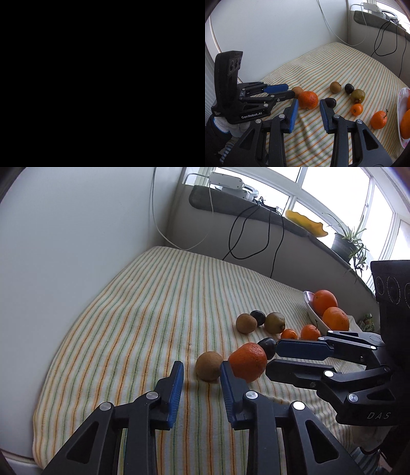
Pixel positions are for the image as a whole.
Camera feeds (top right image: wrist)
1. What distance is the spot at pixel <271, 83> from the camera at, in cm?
About 22.7 cm.
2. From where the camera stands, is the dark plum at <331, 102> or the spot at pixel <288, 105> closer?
The dark plum at <331, 102>.
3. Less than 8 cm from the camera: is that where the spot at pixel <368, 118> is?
No.
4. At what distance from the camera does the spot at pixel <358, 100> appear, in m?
About 0.129 m.
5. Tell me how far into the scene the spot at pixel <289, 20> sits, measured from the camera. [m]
About 0.201 m.
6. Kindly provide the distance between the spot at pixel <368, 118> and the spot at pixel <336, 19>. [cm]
About 43.3 cm.
